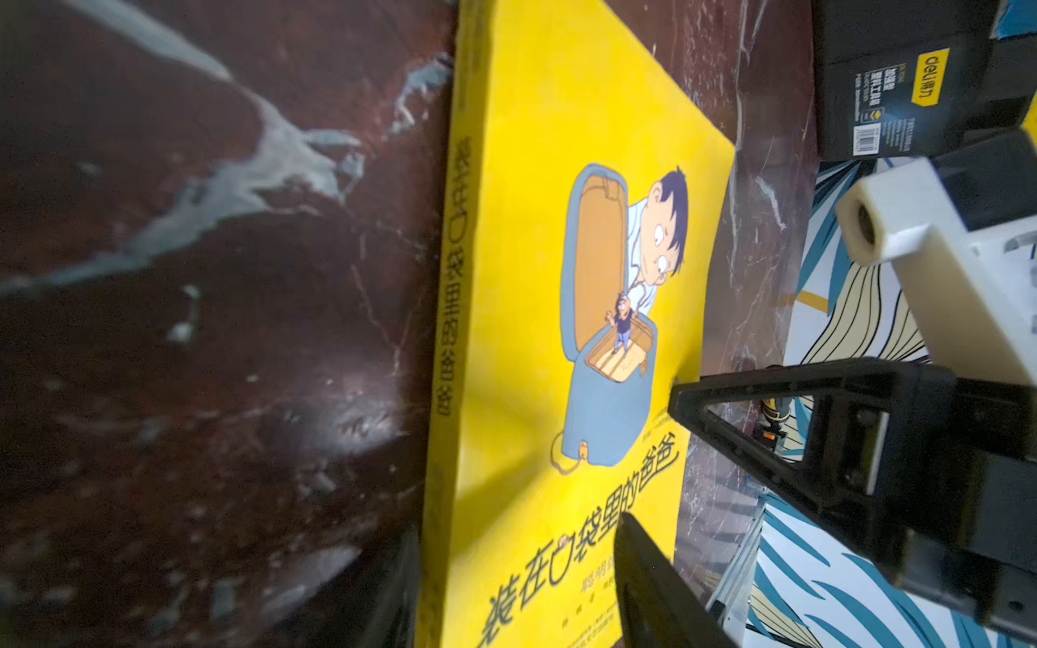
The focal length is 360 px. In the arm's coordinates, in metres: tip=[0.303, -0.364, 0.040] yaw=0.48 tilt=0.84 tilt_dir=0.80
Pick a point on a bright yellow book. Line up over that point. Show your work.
Bright yellow book: at (592, 163)
Spot straight below the gripper: (502, 516)
Error right in the picture ≈ 0.036 m
Error up in the picture ≈ 0.088 m
Picture right, in the arm's axes = (cos(yaw), sin(yaw)) = (cos(0.48), sin(0.48)) = (0.887, 0.462)
Picture up, in the arm's axes = (-sin(yaw), cos(yaw)) = (-0.462, 0.887)
Move = error right × picture right + error up × picture up = 0.036 × (0.887, 0.462) + 0.088 × (-0.462, 0.887) = (-0.009, 0.095) m
Target = tip + move = (0.303, -0.364) + (-0.009, 0.095) = (0.294, -0.269) m
Distance to move = √((-0.009)² + 0.095²) = 0.095 m
Already lined up (within 0.02 m)? 0.095 ≥ 0.02, so no
